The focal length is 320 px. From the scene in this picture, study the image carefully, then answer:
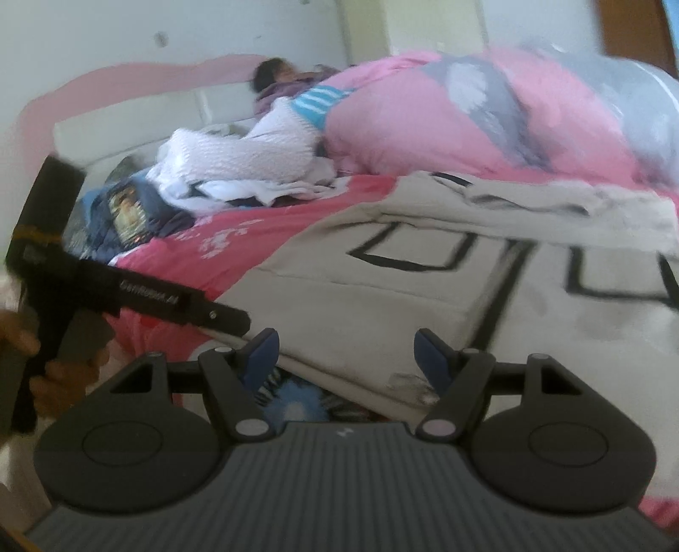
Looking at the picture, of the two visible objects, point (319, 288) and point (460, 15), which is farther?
point (460, 15)

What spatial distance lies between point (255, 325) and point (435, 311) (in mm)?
140

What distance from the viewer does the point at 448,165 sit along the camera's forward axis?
0.594m

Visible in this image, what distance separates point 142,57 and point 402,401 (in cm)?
146.6

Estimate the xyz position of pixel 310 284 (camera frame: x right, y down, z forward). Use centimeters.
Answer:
(-3.2, 1.7, 28.8)

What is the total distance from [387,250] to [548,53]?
644 mm

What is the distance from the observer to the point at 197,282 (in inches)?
13.76

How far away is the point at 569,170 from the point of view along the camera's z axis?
511 millimetres

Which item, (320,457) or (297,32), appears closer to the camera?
(320,457)

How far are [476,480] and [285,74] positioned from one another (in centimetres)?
154.5

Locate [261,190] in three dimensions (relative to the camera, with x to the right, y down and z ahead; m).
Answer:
(-0.162, -0.144, 0.582)

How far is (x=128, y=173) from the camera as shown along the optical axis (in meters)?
0.825

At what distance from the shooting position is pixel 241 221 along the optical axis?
55.9cm

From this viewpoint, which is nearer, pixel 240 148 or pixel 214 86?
pixel 240 148

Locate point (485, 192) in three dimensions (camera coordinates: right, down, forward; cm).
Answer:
(20.7, -10.8, 43.0)

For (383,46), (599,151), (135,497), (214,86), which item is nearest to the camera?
(135,497)

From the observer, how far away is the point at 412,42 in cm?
182.7

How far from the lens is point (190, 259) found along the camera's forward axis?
412mm

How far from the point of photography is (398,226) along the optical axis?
403 mm

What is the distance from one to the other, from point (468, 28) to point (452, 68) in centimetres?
173.0

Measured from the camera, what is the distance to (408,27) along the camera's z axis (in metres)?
1.777

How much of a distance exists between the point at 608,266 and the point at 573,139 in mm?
378

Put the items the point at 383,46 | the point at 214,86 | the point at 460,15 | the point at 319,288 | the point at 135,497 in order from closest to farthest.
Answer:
1. the point at 135,497
2. the point at 319,288
3. the point at 214,86
4. the point at 460,15
5. the point at 383,46
